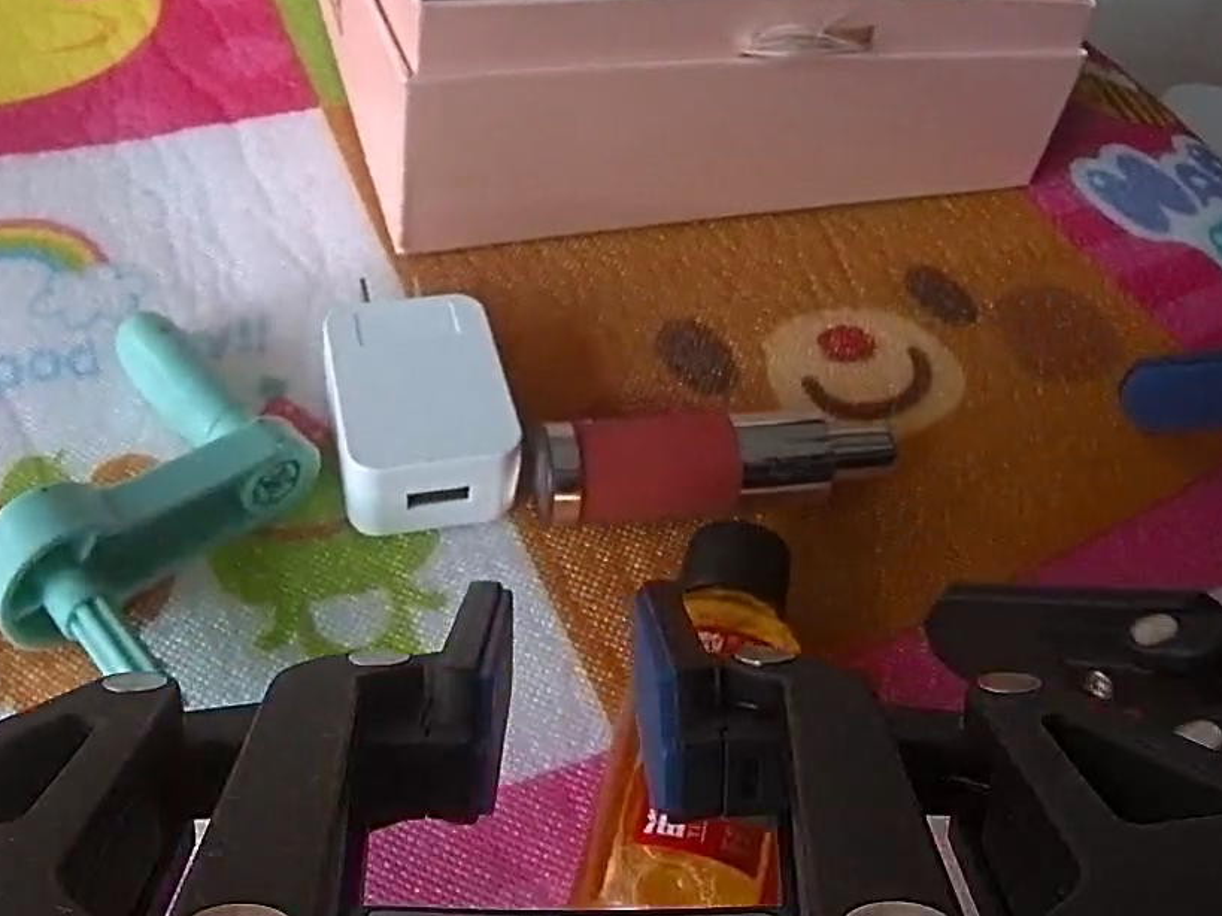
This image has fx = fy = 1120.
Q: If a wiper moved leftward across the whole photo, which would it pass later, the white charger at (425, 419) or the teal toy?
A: The teal toy.
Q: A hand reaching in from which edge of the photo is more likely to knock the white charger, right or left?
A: Left.
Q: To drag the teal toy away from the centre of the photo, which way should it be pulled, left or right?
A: Left.
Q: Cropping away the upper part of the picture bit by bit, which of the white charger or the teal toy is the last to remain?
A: The teal toy.
